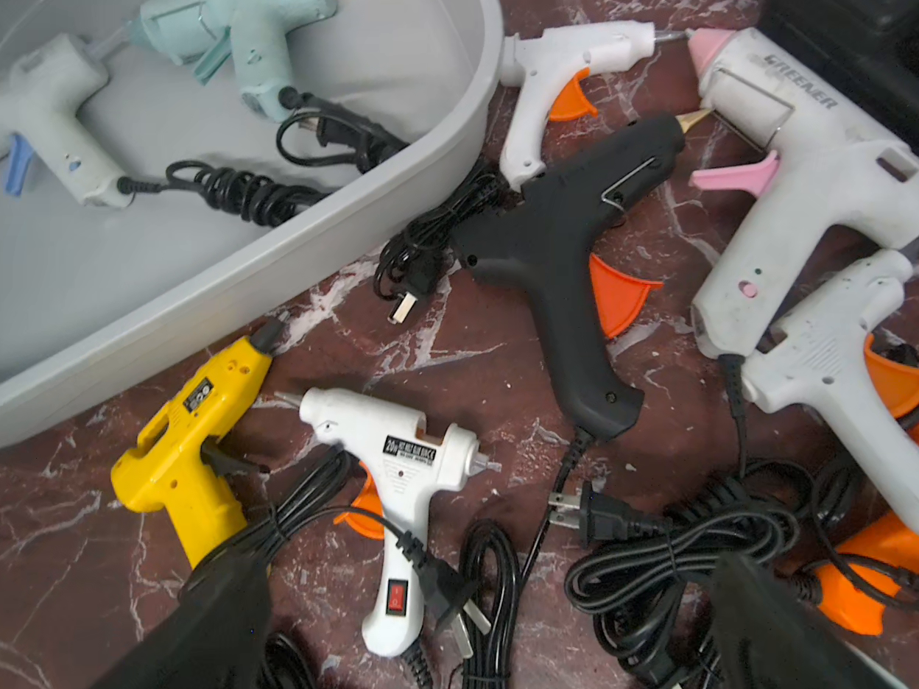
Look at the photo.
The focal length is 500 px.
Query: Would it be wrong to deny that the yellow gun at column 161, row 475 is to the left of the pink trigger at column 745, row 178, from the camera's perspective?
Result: Yes.
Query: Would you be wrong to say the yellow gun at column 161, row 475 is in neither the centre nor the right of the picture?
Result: No.
